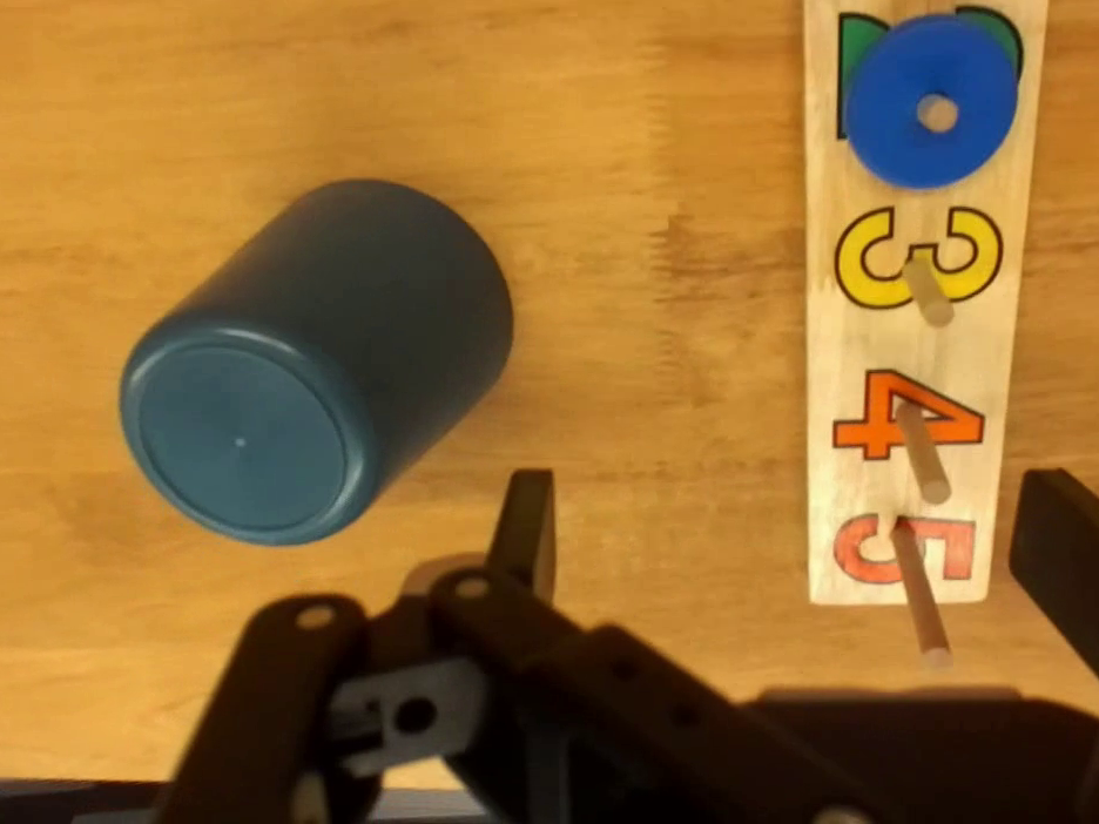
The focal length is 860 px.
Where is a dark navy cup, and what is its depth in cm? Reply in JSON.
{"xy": [352, 306], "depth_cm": 18.8}
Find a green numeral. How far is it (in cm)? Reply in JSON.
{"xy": [855, 44], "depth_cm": 20.6}
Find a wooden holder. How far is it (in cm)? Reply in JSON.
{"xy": [881, 340], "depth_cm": 23.8}
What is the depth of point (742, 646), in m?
0.29
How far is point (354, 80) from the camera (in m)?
0.23
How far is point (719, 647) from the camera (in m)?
0.29
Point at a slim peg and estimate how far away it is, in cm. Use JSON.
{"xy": [922, 454], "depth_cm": 24.3}
